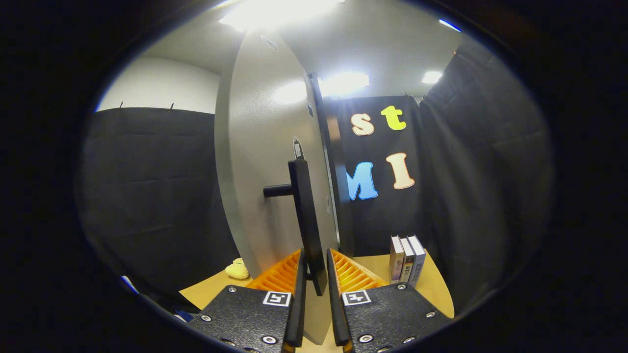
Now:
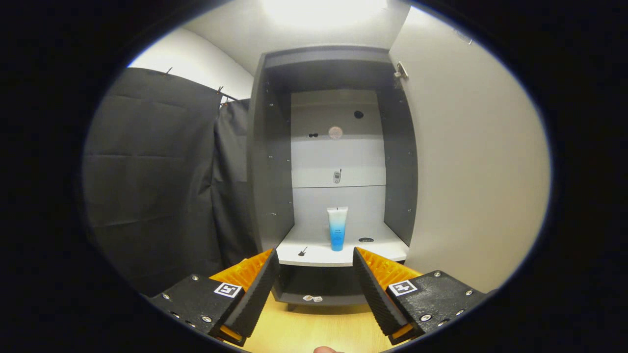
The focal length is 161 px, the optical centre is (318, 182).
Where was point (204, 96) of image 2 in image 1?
[210, 123]
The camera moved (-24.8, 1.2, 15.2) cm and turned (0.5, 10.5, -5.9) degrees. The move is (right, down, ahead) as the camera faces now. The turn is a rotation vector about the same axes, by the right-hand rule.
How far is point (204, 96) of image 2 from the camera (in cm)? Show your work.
Match in image 1: (210, 123)
Lens distortion: too large to triangulate
Depth ≈ 75.7 cm
